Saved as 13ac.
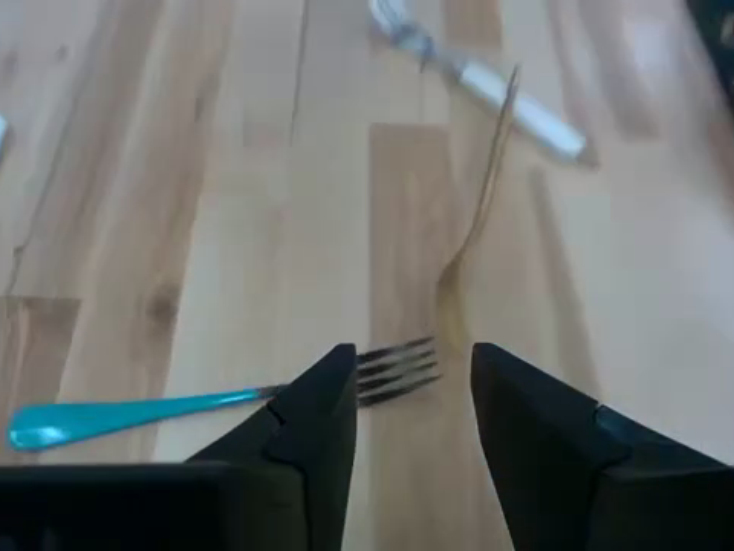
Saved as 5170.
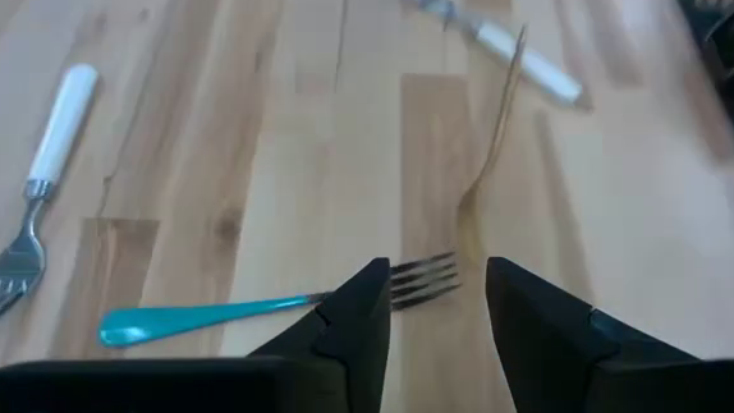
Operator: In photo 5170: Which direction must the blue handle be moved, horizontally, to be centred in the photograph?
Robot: right
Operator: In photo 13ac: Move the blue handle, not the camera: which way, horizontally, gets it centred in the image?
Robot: right
